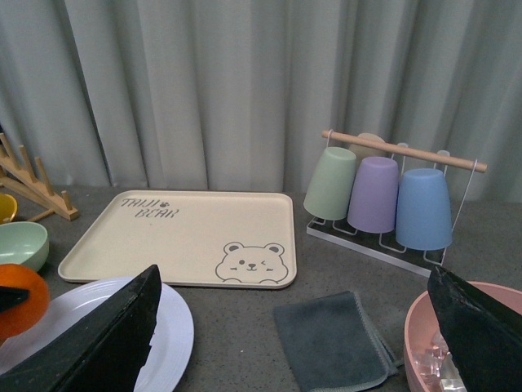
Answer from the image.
depth of the orange near [20, 318] (millimeters) = 346
alignment offset from the gripper's centerline to the plate near [173, 338] (millimeters) = left: 113, down: 263
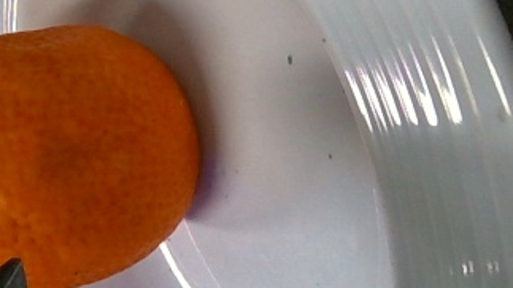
depth of the orange near [54, 134] (millimeters) = 138
alignment offset from the gripper's centerline to the orange near [54, 134] (millimeters) = left: 45, up: 0
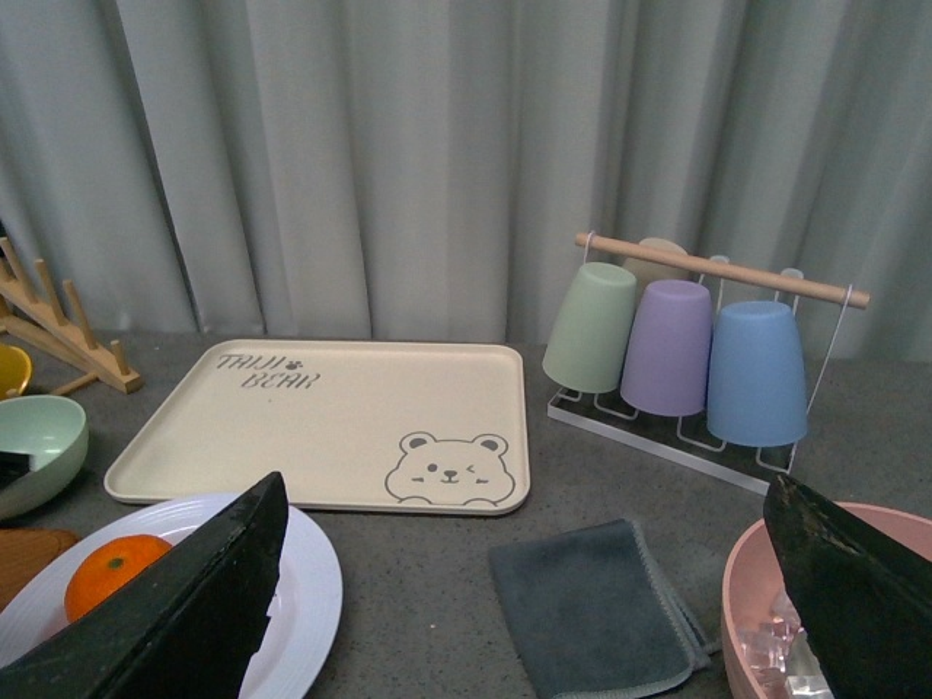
depth of the plate near [306, 605] (millimeters) = 382
alignment offset from the gripper's centerline to the plate near [306, 605] (millimeters) = left: 115, down: 264
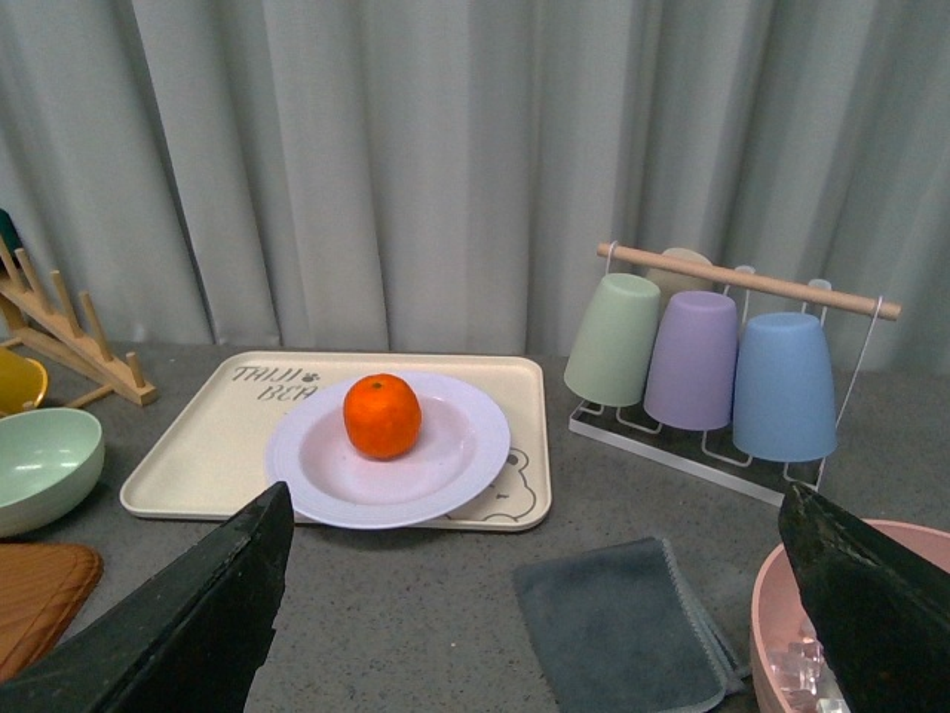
depth of the grey cloth near [625, 639] (millimeters) = 386
alignment offset from the gripper's centerline to the grey cloth near [625, 639] (millimeters) = right: 90, down: 280
